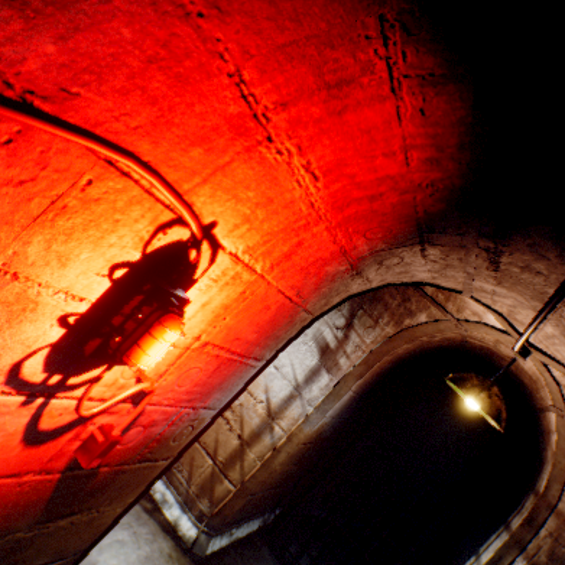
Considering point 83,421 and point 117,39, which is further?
point 83,421

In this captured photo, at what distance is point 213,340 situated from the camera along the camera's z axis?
187 centimetres

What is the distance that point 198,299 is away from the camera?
5.29 feet

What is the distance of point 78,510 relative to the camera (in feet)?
6.81

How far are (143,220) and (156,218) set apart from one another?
0.03 meters

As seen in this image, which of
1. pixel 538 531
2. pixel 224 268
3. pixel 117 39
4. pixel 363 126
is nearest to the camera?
pixel 117 39

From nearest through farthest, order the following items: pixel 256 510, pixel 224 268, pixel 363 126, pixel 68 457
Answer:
pixel 363 126
pixel 224 268
pixel 68 457
pixel 256 510

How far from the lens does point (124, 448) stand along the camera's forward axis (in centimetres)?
198

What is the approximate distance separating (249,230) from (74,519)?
1558 mm

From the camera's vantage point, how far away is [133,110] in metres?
0.97

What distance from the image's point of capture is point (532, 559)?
3.16m

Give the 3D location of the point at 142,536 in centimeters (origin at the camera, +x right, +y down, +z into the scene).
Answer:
(-110, 203, 380)

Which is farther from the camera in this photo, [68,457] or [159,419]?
[159,419]

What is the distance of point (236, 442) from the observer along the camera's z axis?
4245 millimetres

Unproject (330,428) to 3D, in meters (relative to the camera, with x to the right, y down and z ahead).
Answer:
(0.50, 1.50, 4.67)

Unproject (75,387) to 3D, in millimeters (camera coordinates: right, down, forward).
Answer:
(-624, 326, 1504)

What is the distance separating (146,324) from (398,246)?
111 centimetres

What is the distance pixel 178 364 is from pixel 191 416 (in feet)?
1.65

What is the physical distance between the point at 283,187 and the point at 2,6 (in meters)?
0.77

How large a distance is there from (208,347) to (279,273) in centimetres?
41

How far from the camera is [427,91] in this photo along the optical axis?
1067 mm

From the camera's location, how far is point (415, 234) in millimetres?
1861

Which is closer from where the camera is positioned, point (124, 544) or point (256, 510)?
point (124, 544)
